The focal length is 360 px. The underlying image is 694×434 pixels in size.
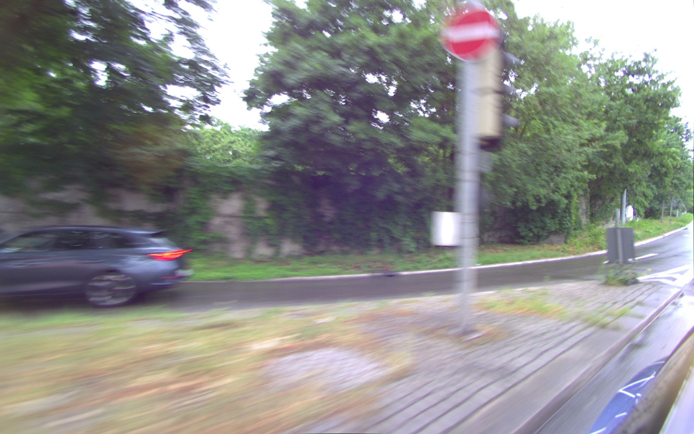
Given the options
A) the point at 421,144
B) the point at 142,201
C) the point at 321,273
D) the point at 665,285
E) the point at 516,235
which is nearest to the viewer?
the point at 665,285

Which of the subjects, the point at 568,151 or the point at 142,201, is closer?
the point at 142,201

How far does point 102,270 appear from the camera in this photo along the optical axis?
6628 mm

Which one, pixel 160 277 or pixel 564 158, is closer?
pixel 160 277

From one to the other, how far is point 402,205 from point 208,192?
6.71m

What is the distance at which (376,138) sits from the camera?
10.6 metres

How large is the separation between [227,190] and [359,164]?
433cm

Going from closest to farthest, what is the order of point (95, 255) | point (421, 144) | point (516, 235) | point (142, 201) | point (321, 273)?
point (95, 255) → point (321, 273) → point (421, 144) → point (142, 201) → point (516, 235)

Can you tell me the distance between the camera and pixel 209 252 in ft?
38.6

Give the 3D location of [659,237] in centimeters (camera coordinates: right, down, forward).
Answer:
(2019, 153, 2285)

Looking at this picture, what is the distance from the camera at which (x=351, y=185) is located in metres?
13.2

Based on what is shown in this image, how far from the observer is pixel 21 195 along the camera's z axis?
11507 millimetres

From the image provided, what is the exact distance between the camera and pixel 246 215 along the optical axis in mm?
11739

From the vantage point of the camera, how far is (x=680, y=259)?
12556mm

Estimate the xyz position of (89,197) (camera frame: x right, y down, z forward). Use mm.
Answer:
(-9242, -542, 13083)

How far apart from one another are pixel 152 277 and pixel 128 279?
0.38m

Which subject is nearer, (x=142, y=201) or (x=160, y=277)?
(x=160, y=277)

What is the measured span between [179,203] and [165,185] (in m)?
0.81

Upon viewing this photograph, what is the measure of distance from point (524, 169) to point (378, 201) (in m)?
7.02

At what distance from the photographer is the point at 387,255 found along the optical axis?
1274cm

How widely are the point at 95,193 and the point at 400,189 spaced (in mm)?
10995

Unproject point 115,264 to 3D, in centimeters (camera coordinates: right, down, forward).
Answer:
(-409, 90, 646)

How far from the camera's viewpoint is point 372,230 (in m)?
12.9
